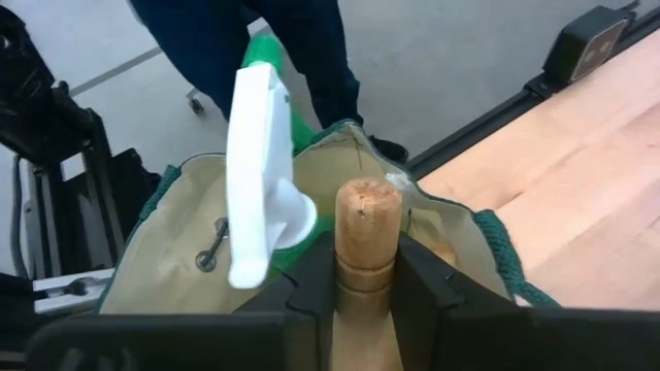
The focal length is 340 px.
> By how much does the camera's distance to the white-and-green sprayer at pixel <259, 186> exceed its distance to pixel <305, 277> (cm)? Don't use digits.
four centimetres
> What is the distance between the camera and the open gardening bag at pixel <166, 272> (cm)? Don't use digits.
fourteen centimetres
> Camera distance of pixel <456, 124> (cm)? Don't use digits.
one hundred thirty-one centimetres
